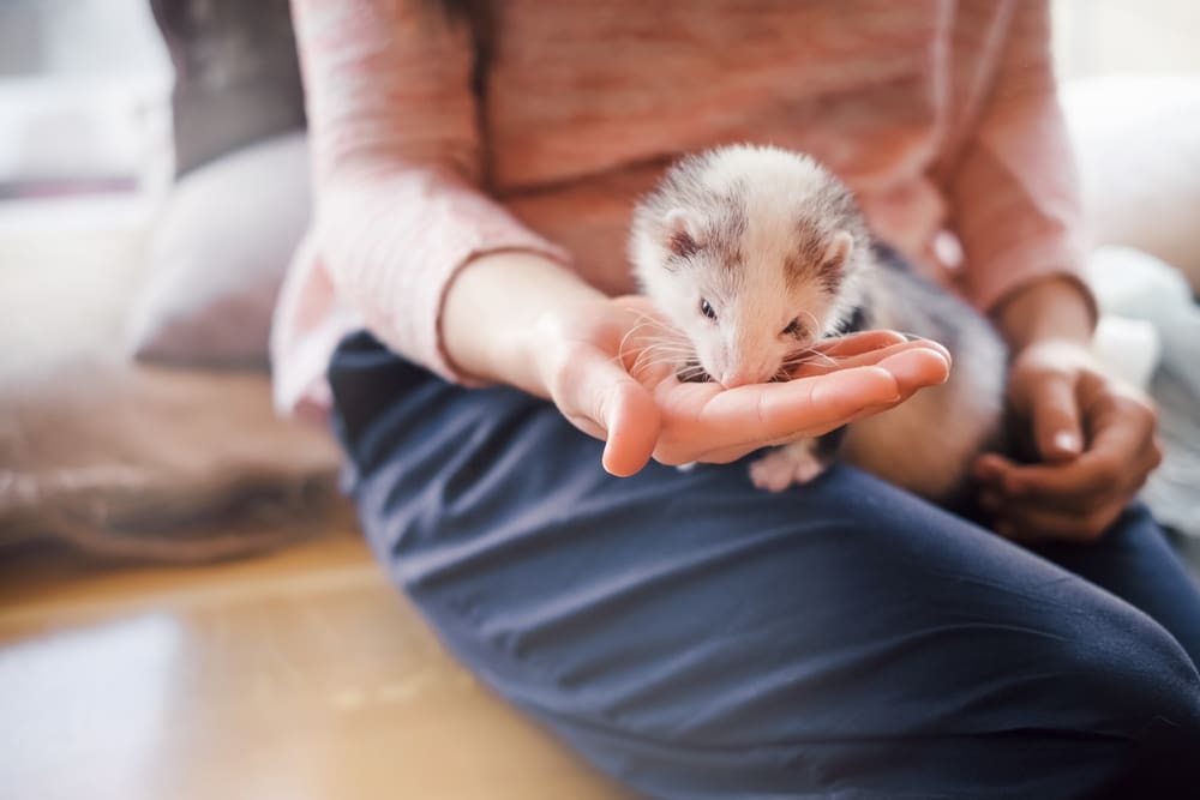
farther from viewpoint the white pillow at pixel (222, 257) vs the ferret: white pillow
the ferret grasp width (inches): 3
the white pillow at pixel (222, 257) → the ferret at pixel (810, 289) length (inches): 18
